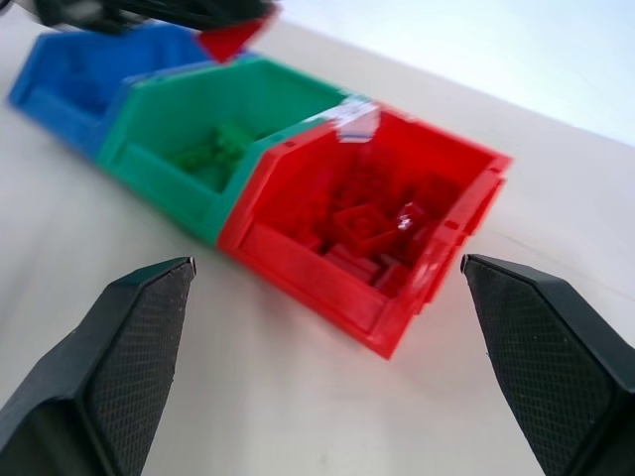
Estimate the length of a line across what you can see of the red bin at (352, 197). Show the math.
Actual span ≈ 12.1 cm
Edges: (274, 148), (452, 261)
Apparent span = sqrt((452 - 274)^2 + (261 - 148)^2) = 211 px
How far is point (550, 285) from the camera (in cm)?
7.4
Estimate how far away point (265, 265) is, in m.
0.233
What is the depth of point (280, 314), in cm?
23.9
